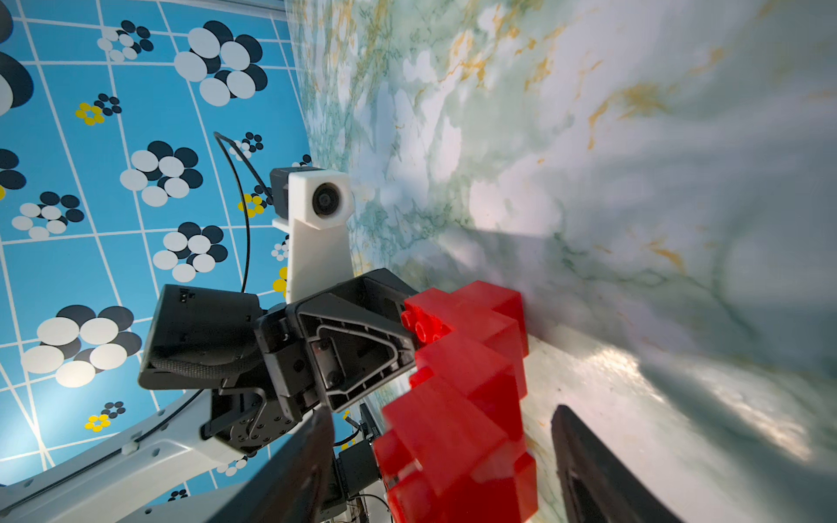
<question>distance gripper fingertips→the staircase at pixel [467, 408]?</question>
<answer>0.014 m</answer>
